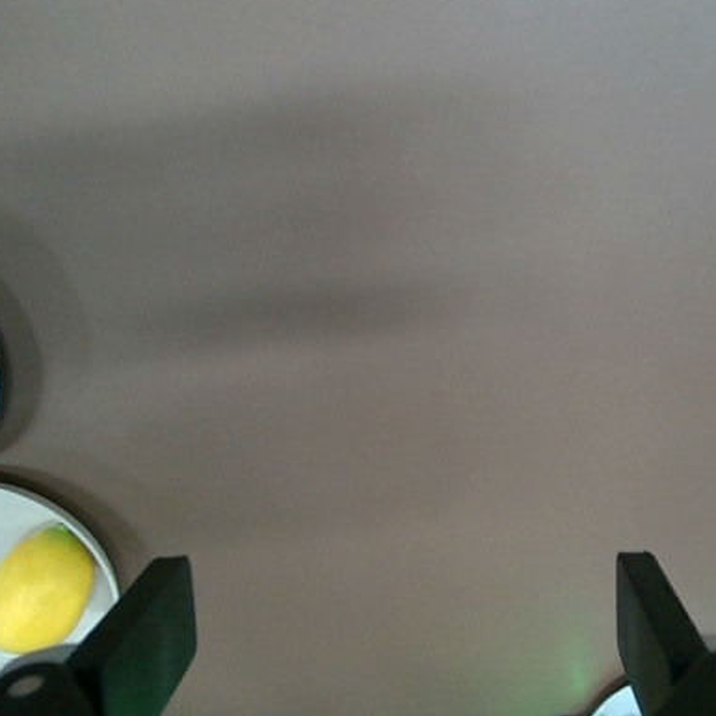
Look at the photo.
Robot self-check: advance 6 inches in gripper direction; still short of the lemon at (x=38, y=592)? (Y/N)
Y
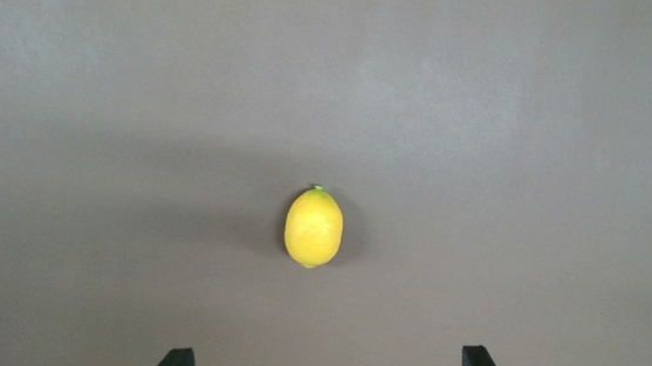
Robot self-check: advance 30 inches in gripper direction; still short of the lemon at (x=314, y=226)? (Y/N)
N
